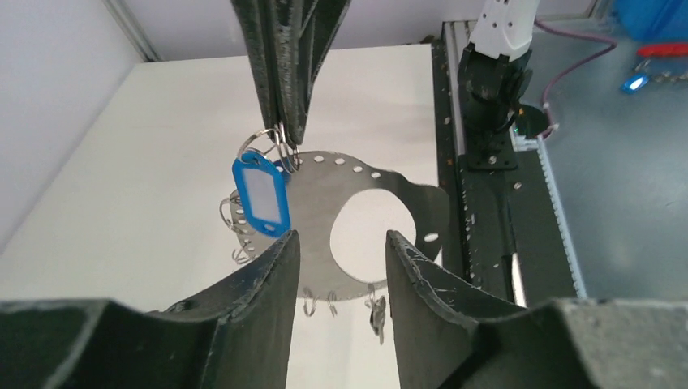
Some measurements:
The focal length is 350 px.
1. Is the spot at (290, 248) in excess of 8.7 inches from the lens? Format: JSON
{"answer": false}
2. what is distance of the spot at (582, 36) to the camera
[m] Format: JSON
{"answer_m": 0.663}
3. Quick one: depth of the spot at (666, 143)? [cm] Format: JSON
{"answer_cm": 50.3}
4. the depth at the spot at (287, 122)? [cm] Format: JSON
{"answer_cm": 12.8}
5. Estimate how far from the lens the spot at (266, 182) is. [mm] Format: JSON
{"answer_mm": 138}
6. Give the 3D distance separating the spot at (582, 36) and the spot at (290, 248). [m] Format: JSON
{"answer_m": 0.791}
